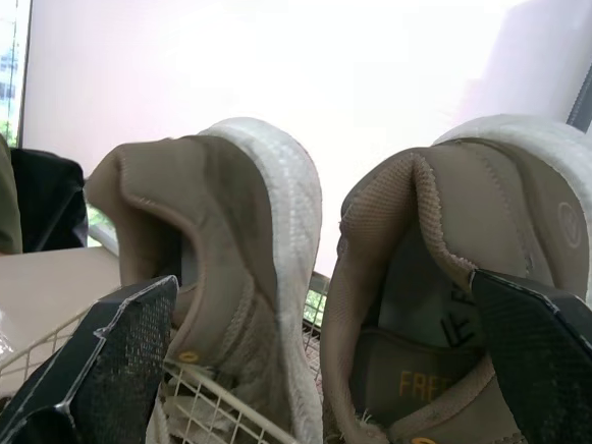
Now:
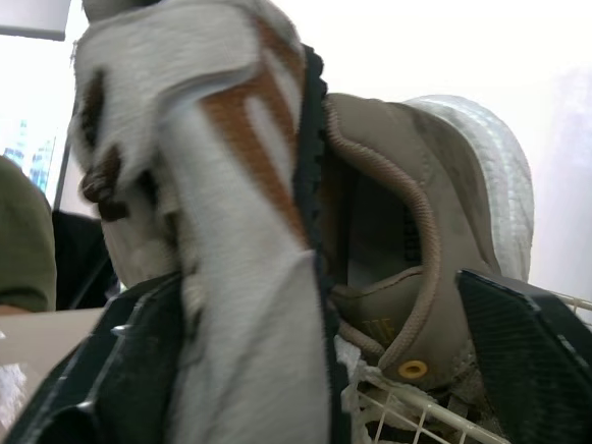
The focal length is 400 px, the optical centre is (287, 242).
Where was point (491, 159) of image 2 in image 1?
[276, 187]
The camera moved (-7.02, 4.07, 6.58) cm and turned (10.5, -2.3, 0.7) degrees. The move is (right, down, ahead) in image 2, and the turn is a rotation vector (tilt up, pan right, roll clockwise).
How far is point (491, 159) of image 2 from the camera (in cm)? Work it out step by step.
In image 1: (276, 187)
Lens distortion: small
Corrected for the turn = (276, 187) rotated by (-10.5, 2.3, -0.7) degrees = (292, 261)
Disparity in x = 292 - 491 = -199 px
Pixels from centre = 292 - 287 = 5 px
Depth = (focal length * move right - pixels from centre * move ahead) / disparity = (400 * (-7.02) - 5 * 6.58) / (-199) = (-2808 - 32.9) / (-199) = -2840.9 / (-199) = 14.3 cm
